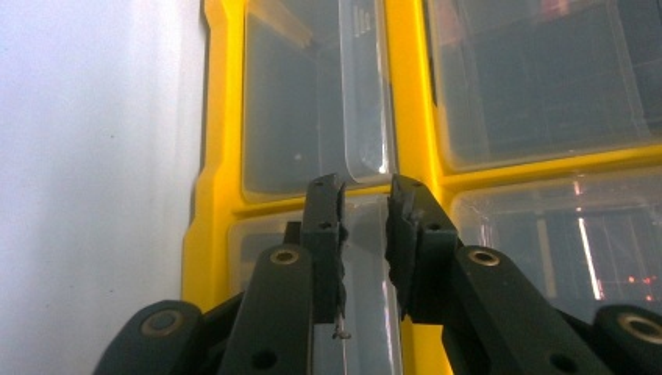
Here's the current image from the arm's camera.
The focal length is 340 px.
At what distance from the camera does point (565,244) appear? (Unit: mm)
It's 89 mm away.
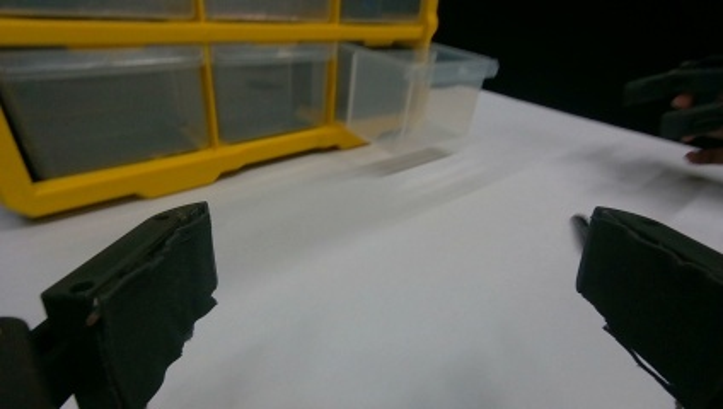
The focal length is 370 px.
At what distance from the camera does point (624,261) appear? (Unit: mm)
It's 79 mm away.
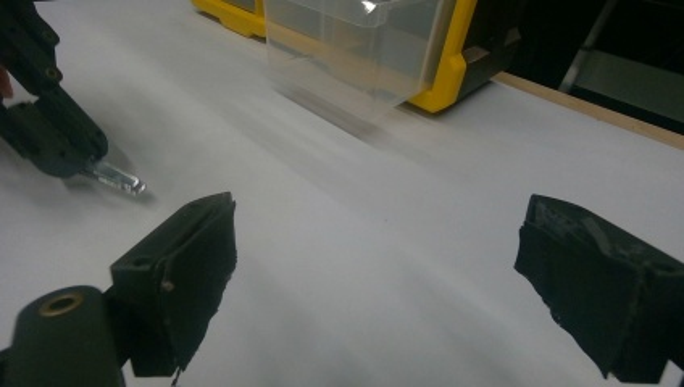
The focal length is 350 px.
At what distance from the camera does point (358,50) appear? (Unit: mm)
It's 224 mm away.
